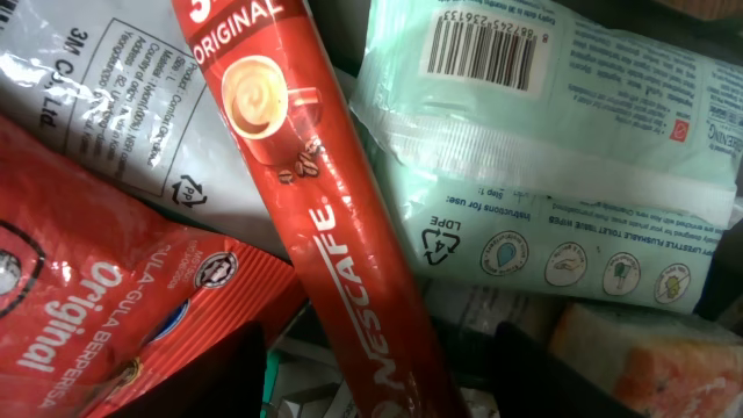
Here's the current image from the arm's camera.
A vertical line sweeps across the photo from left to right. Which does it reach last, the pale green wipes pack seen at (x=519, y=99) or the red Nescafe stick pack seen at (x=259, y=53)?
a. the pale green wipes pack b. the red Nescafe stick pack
a. the pale green wipes pack
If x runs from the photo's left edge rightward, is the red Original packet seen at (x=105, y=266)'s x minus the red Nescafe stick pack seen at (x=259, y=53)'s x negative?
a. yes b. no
a. yes
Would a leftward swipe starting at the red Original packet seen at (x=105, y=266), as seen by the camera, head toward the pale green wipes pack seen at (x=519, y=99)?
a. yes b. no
b. no
